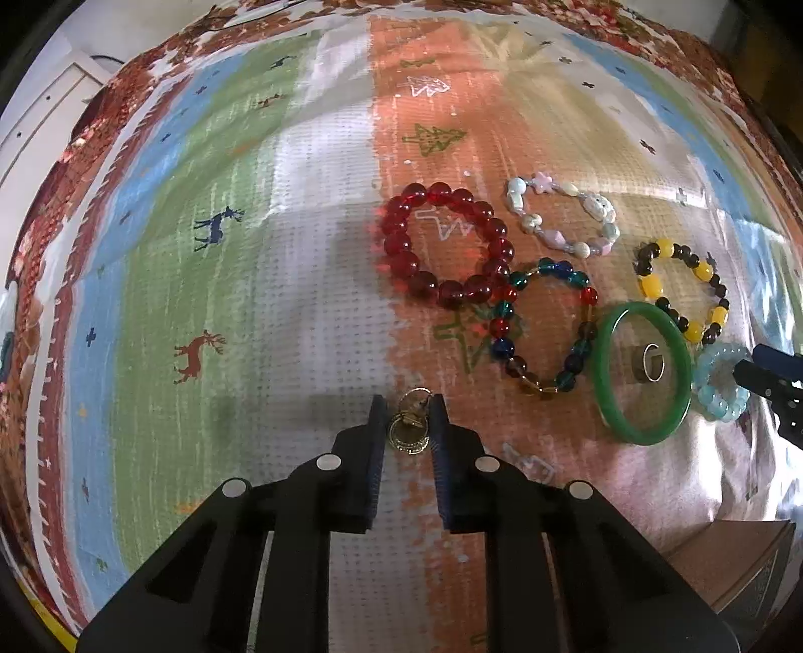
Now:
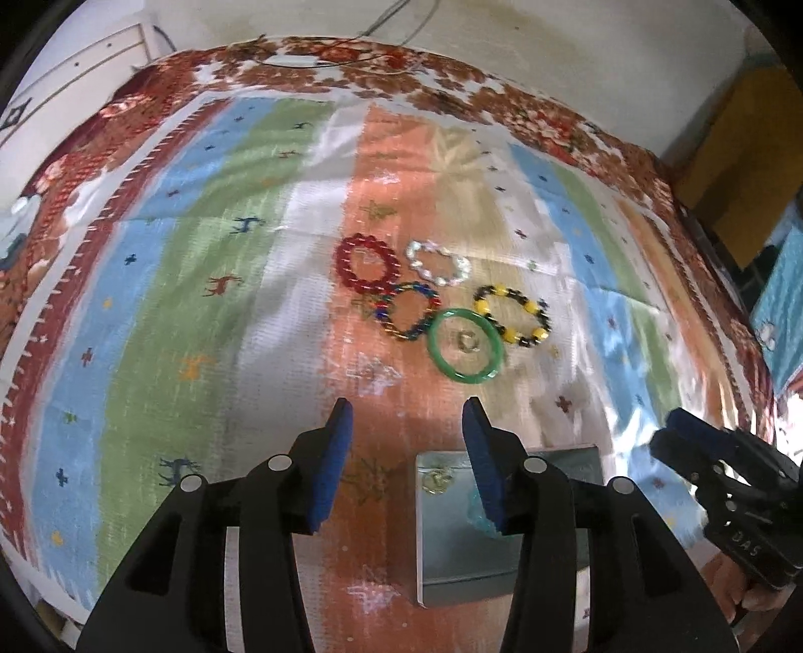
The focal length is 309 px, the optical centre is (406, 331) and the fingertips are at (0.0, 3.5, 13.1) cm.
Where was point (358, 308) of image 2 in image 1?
[453, 347]
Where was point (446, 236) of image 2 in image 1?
[560, 162]
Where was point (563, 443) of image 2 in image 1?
[739, 483]
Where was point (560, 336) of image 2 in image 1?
[734, 312]
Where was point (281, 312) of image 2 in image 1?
[305, 390]
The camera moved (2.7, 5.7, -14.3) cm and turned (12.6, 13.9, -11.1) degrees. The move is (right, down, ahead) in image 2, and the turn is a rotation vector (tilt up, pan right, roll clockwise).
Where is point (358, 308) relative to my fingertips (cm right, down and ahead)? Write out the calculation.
Match in image 1: (453, 347)
Lens distortion: small
Without the rotation = (453, 347) rotated by (-12.6, -13.9, 11.1) degrees = (367, 418)
Shift in y = 418 − 308 = 110 px
Pixels from centre = 418 − 331 = 87 px
Depth = (focal length × move down − pixels from centre × move ahead) / shift = (309 × 5.7 − 87 × (-14.3)) / 110 = (1761.3 − (-1244.1)) / 110 = 3005.4 / 110 = 27.3 cm
Right of the camera = (x − centre x) × depth / focal length = (358 − 406) × 27.3 / 309 = -4.2 cm
Down from the camera = (y − centre y) × depth / focal length = (308 − 331) × 27.3 / 309 = -2.0 cm
Offset = (right, down, depth) − fingertips = (-4.2, -2.0, 27.3) − (0.0, 3.5, 13.1) = (-4.2, -5.5, 14.2) cm
Between the fingers? no
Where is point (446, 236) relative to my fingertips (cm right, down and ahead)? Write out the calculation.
Match in image 1: (560, 162)
Lens distortion: too large to triangulate
Depth by eye ≈ 34.9 cm
Right of the camera ≈ 4.6 cm
Down from the camera ≈ -11.2 cm
Offset = (right, down, depth) − fingertips = (4.6, -11.2, 34.9) − (0.0, 3.5, 13.1) = (4.6, -14.7, 21.8) cm
Between the fingers? no
